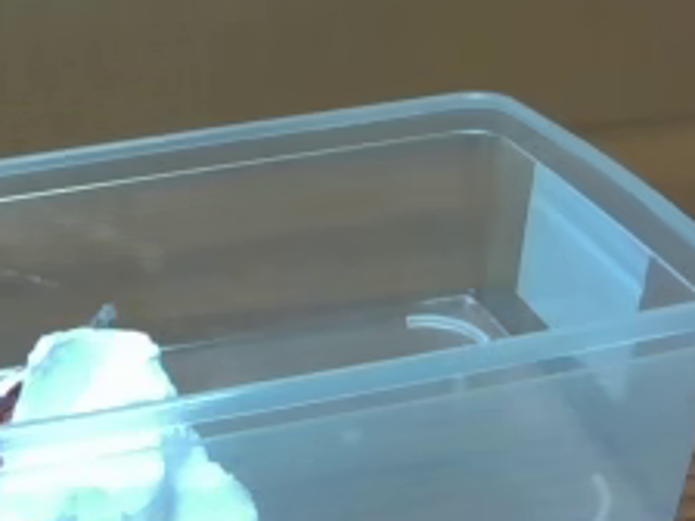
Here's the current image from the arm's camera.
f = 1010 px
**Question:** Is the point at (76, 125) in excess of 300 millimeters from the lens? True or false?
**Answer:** True

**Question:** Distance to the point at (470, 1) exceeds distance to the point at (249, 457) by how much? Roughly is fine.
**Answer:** 336 millimeters

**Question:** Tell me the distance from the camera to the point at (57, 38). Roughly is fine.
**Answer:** 566 millimeters

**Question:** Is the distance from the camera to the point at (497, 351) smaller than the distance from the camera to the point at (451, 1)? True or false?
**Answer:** True

